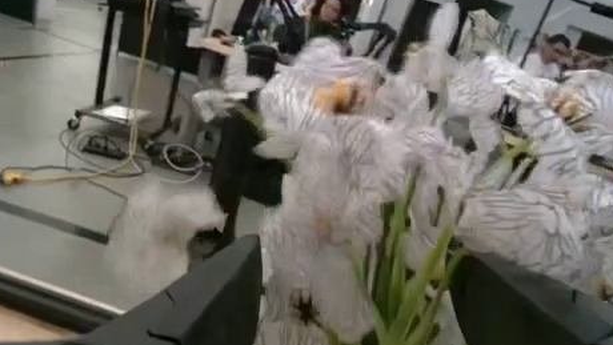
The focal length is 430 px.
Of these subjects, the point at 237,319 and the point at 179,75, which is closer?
the point at 237,319

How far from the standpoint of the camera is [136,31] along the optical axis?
9.590ft

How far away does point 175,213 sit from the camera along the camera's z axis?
7.688ft

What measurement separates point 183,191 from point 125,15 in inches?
50.06

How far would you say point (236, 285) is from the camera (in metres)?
0.08

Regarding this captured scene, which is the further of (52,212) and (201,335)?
(52,212)

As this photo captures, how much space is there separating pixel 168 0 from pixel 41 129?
3.777 ft

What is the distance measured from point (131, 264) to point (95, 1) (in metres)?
5.57

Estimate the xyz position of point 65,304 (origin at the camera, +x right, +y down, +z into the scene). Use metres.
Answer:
(-0.230, 0.126, 0.408)

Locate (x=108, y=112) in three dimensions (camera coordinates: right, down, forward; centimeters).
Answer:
(-137.1, -41.5, 299.1)

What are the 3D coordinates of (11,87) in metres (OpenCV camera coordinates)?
(-2.221, -0.641, 3.243)

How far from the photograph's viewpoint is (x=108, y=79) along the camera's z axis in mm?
3498

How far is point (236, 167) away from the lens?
6.363ft

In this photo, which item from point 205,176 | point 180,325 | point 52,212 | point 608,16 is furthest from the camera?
point 608,16

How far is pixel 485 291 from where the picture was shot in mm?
83

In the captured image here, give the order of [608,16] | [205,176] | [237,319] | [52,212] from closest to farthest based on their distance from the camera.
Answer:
1. [237,319]
2. [52,212]
3. [205,176]
4. [608,16]

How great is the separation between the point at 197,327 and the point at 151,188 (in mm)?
2590

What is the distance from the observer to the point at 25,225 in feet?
6.17

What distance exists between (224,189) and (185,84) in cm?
167.4

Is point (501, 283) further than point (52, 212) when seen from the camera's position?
No

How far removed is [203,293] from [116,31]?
11.052ft

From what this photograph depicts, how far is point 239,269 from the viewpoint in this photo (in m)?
0.08

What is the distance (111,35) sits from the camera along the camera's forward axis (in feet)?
9.92
